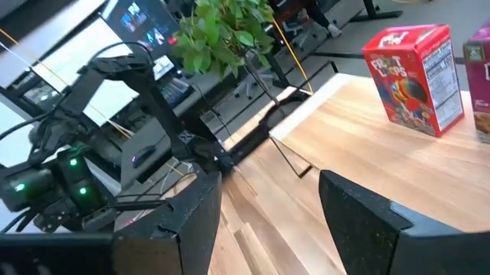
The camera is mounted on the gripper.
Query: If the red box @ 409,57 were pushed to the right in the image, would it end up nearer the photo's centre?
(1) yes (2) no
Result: (2)
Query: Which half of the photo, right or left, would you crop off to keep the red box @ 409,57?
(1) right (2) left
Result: (2)
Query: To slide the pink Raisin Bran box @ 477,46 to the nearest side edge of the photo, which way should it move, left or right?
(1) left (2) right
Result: (2)
